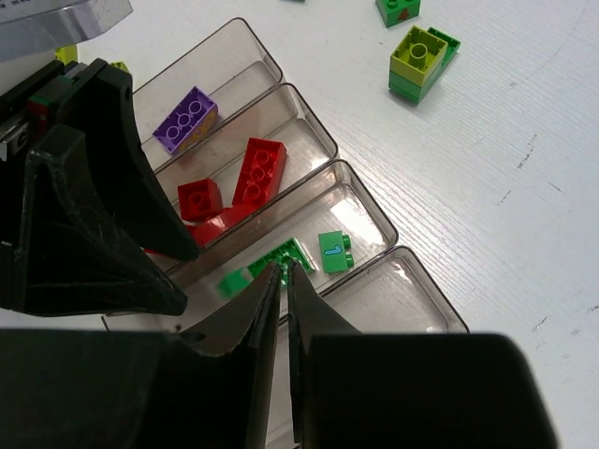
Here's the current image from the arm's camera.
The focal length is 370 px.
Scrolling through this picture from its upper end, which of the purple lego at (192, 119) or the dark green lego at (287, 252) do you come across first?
The purple lego
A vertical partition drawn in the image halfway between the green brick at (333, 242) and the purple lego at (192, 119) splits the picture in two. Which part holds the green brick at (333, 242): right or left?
Right
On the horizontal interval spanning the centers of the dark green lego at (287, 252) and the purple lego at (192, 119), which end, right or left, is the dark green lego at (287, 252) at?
Right
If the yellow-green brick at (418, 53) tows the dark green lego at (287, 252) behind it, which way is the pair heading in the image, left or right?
Right
